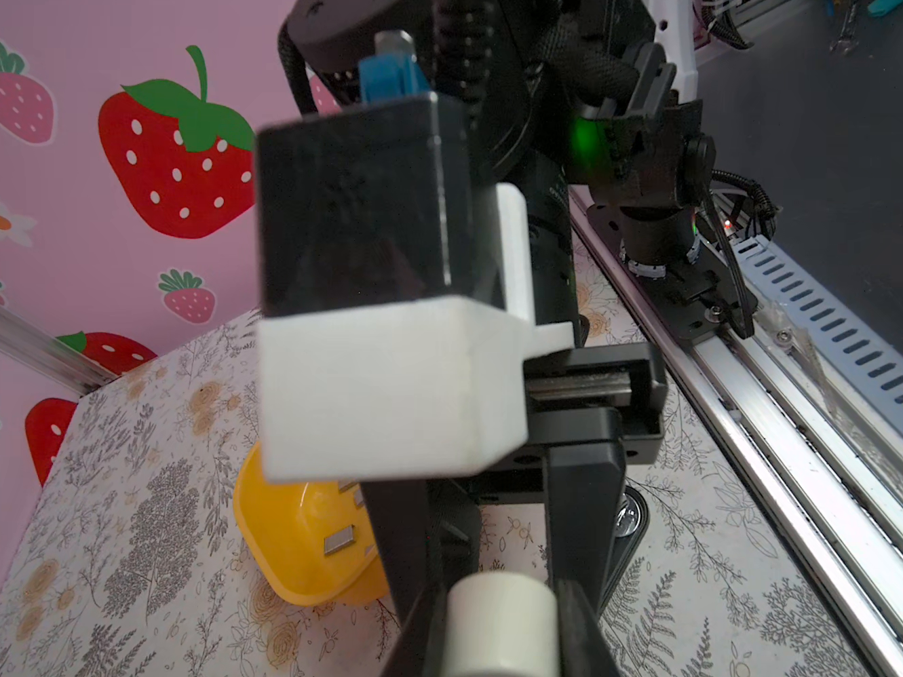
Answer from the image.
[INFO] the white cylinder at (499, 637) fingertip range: 20 mm
